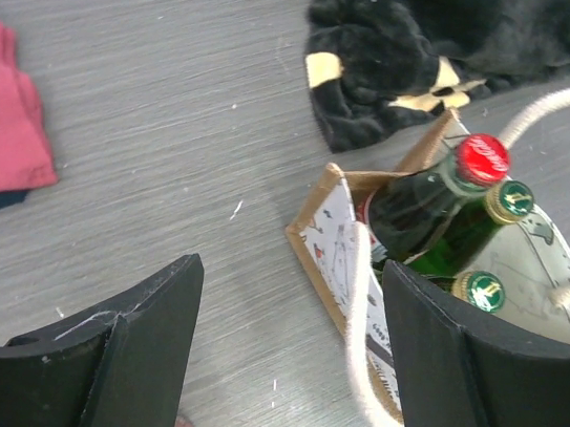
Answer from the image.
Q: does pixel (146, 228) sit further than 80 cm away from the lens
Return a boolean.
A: false
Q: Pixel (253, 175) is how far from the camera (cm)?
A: I'd estimate 44.2 cm.
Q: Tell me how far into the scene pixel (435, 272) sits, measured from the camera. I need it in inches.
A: That's 13.1 in.
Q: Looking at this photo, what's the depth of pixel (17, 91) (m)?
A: About 0.390 m from the camera.
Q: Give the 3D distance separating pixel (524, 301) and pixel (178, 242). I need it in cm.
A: They're about 31.8 cm apart.
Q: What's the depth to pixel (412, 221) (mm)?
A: 254 mm from the camera.
